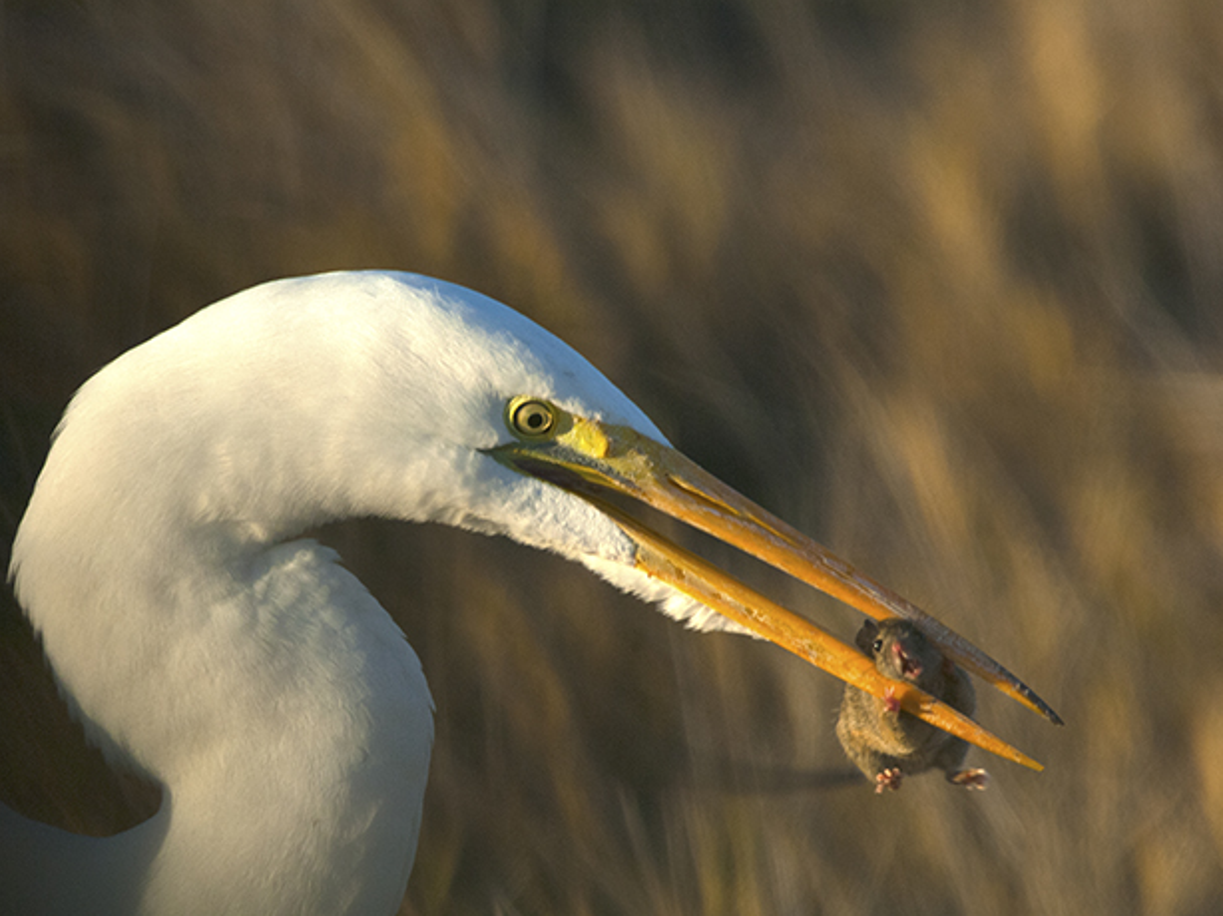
Prompt: Could you tell me the width of the mouse at (899, 729)? Roughly is fine.
Response: 3 centimeters

Prompt: In this picture, how far from the camera is the mouse at (899, 729)? Roughly is fine.
Response: 45 centimeters

